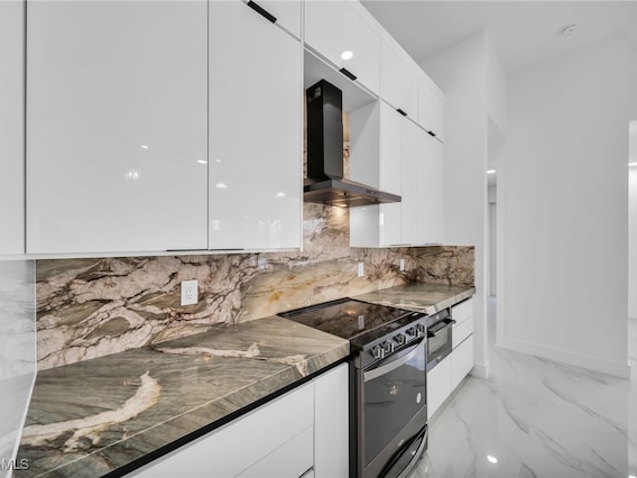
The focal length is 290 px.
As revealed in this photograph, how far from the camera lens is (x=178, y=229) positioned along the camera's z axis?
1.03 m

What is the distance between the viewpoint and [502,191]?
351cm

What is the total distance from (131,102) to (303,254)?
129cm

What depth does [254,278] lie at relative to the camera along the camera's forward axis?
5.47ft

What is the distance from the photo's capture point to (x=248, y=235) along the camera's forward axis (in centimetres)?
125

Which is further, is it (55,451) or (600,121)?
(600,121)

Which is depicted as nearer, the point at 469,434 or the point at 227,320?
the point at 227,320

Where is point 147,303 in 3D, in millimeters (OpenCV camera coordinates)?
(-754, 283, 1249)

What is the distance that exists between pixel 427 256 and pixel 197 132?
105 inches

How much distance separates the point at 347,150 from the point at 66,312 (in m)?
1.95

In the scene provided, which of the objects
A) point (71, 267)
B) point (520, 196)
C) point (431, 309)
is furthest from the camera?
point (520, 196)

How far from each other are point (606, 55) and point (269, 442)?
14.3 feet

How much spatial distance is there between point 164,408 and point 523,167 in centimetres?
399

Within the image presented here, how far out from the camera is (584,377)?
2819 mm

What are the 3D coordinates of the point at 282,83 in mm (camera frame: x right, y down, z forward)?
(-178, -748, 1388)

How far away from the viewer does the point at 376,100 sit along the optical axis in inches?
79.6

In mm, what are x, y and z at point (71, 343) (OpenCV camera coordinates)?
(-932, 394, 1061)

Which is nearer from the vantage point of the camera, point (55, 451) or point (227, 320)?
point (55, 451)

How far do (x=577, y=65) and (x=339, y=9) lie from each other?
9.65ft

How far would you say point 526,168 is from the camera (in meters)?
3.35

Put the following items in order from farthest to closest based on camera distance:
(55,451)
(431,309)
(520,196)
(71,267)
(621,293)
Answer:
(520,196)
(621,293)
(431,309)
(71,267)
(55,451)

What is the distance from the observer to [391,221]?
85.6 inches

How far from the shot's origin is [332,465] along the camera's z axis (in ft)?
3.98
